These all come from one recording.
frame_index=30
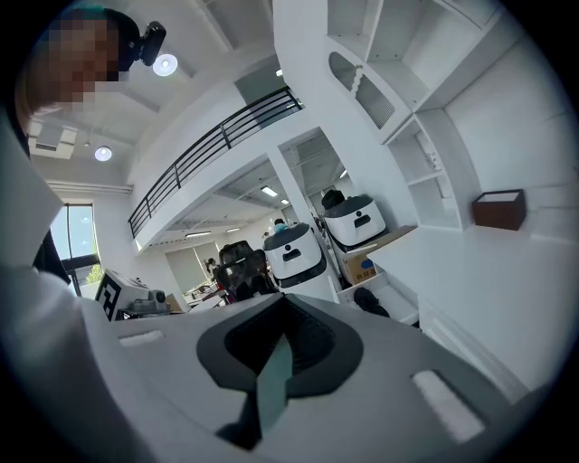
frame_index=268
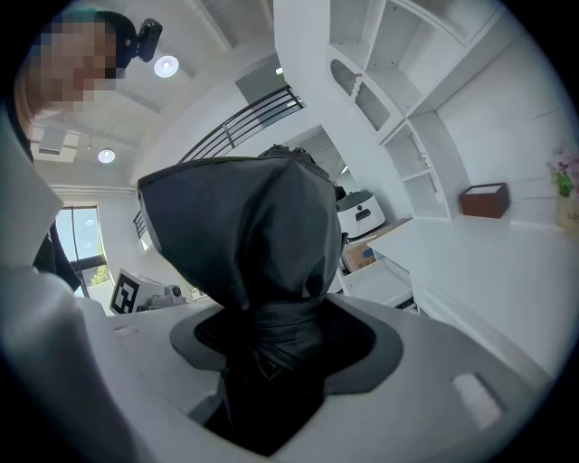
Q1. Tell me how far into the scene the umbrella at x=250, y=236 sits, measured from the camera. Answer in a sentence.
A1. Along the camera's viewing axis, the umbrella at x=250, y=236 is 0.07 m out.

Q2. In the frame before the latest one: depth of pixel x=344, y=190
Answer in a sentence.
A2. Relative to the camera, pixel x=344, y=190 sits at a depth of 5.84 m.

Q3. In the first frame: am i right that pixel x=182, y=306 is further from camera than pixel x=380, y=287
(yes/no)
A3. yes

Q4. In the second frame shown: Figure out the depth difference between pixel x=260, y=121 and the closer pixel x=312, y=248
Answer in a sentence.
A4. The front-to-back separation from pixel x=312, y=248 back to pixel x=260, y=121 is 2.09 m.

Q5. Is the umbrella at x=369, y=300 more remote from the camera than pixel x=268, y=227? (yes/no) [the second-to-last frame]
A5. no

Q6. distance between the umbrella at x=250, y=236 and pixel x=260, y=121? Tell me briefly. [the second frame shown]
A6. Straight-line distance, the umbrella at x=250, y=236 to pixel x=260, y=121: 2.99 m.

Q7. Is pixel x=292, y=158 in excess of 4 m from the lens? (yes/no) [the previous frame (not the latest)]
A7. no

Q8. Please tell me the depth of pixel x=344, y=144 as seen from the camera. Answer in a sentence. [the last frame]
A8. The depth at pixel x=344, y=144 is 1.57 m.

